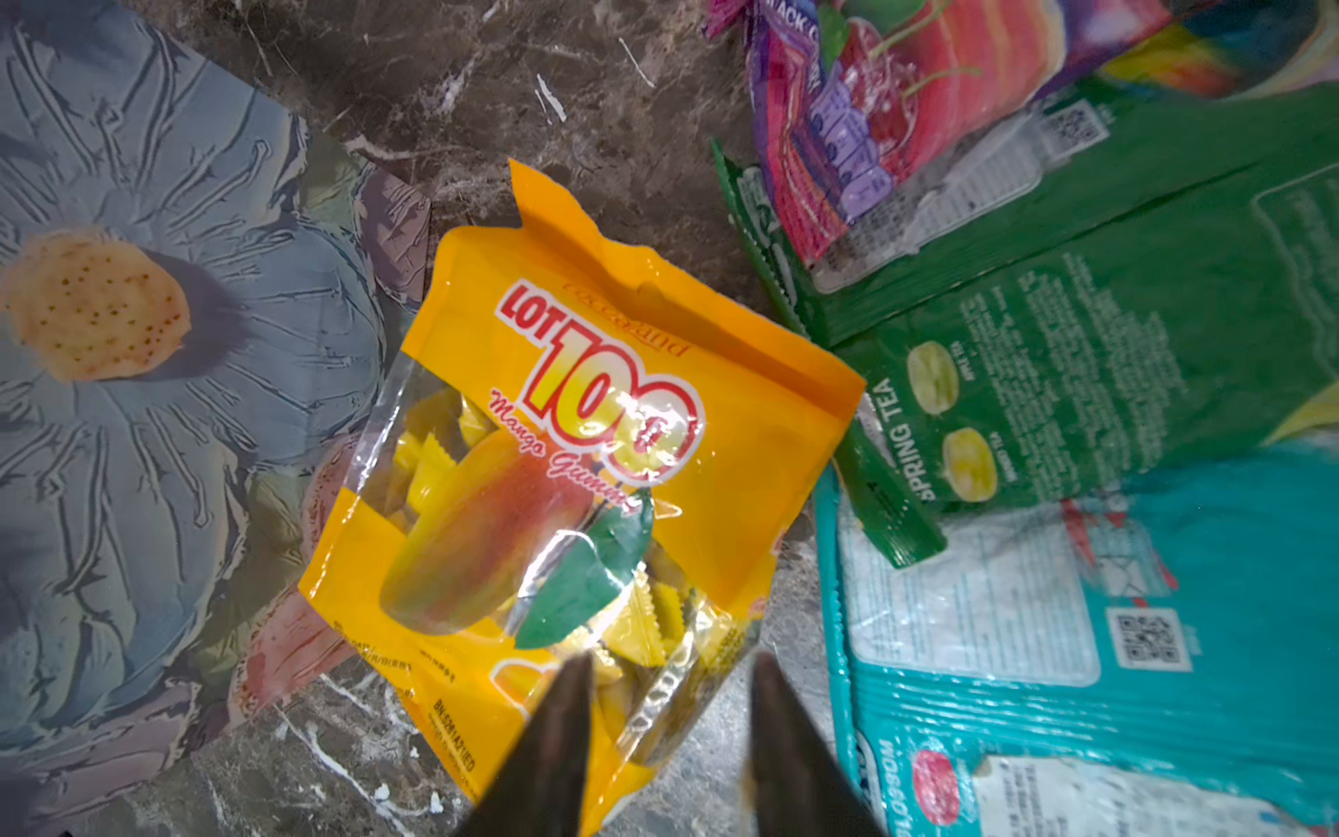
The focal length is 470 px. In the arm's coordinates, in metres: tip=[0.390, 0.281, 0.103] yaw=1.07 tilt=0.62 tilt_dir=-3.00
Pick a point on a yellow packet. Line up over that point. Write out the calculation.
Yellow packet: pixel (579, 448)
Going straight down, the gripper lands at: (712, 620)
Error right in the image ≈ -0.035 m
Error up in the image ≈ 0.043 m
Image right, in the arm's axes = (cos(yaw), sin(yaw)) = (cos(1.07), sin(1.07)) = (0.480, 0.877)
Image up, in the arm's axes = (-sin(yaw), cos(yaw)) = (-0.877, 0.480)
Move = error right × image right + error up × image up = -0.035 × (0.480, 0.877) + 0.043 × (-0.877, 0.480) = (-0.055, -0.010) m
Goal = tip + move = (0.390, 0.281) + (-0.055, -0.010) = (0.335, 0.271) m
Length of the move = √((-0.055)² + (-0.010)²) = 0.056 m
Lined up before the move (within 0.02 m)? 0.056 ≥ 0.02, so no
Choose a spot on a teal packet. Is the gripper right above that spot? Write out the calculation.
Teal packet: pixel (1086, 653)
Going straight down, the gripper lands at: (712, 620)
Error right in the image ≈ 0.087 m
Error up in the image ≈ -0.004 m
Image right, in the arm's axes = (cos(yaw), sin(yaw)) = (cos(1.07), sin(1.07)) = (0.480, 0.877)
Image up, in the arm's axes = (-sin(yaw), cos(yaw)) = (-0.877, 0.480)
Move = error right × image right + error up × image up = 0.087 × (0.480, 0.877) + (-0.004) × (-0.877, 0.480) = (0.045, 0.074) m
Goal = tip + move = (0.390, 0.281) + (0.045, 0.074) = (0.435, 0.355) m
Length of the move = √(0.045² + 0.074²) = 0.087 m
Lined up (within 0.02 m)? 0.087 ≥ 0.02, so no
